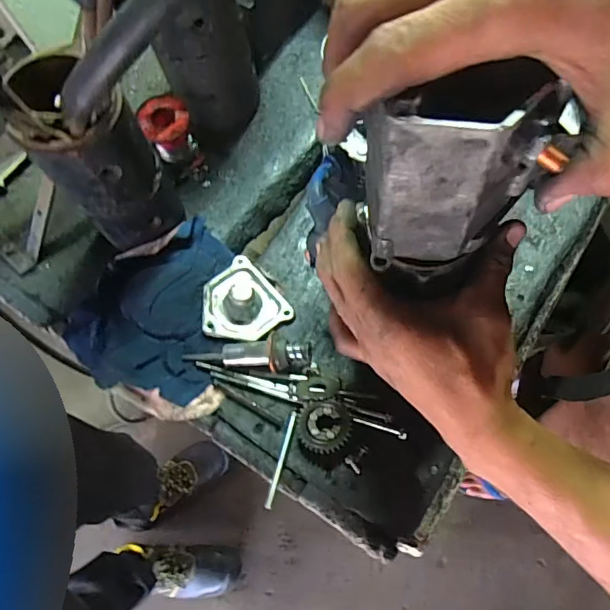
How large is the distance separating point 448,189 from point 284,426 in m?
0.29

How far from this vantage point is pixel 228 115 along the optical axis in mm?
557

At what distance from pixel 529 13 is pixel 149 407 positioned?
0.41 meters

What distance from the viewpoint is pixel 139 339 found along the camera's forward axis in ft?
1.58

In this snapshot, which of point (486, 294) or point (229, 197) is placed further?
point (229, 197)

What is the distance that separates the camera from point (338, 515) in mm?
414

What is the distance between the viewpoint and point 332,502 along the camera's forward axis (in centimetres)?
42.0

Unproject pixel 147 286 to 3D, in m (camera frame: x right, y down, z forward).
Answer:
(-0.144, -0.015, 0.498)

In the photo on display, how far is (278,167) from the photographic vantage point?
553 mm

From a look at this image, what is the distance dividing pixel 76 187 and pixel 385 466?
12.96 inches

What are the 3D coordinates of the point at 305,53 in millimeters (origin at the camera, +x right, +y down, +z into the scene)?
(4, -289, 607)

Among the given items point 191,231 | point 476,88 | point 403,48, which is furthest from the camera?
point 191,231

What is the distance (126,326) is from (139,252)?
7.1 cm

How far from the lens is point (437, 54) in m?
0.18

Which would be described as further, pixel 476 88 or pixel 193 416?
pixel 193 416

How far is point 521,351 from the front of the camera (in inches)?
18.90

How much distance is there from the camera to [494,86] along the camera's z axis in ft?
0.68

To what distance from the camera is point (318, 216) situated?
40.9cm

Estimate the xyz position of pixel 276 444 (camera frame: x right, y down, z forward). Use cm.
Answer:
(-2.4, 12.3, 44.4)

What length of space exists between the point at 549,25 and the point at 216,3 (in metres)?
0.38

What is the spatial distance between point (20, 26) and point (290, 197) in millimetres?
420

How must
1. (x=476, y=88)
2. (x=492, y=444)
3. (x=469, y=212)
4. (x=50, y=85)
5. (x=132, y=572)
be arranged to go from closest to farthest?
1. (x=476, y=88)
2. (x=469, y=212)
3. (x=492, y=444)
4. (x=50, y=85)
5. (x=132, y=572)

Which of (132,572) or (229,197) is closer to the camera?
(229,197)
